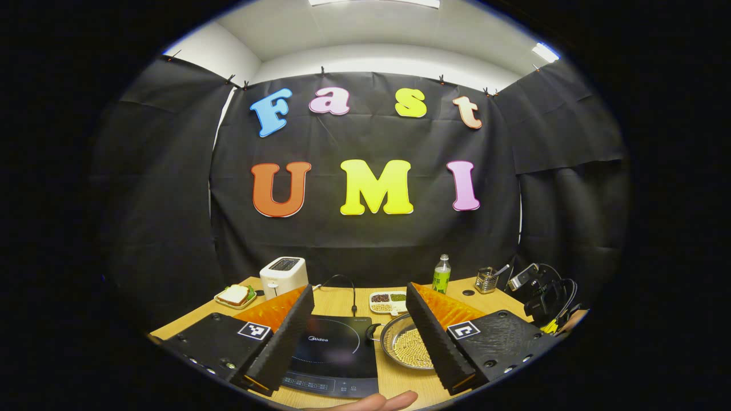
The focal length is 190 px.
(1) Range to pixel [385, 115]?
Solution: About 32.9in
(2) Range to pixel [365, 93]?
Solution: About 32.4in
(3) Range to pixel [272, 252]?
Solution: About 30.4in
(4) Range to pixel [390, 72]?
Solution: About 33.9in
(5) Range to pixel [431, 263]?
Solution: About 32.3in
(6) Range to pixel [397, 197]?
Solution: About 32.6in
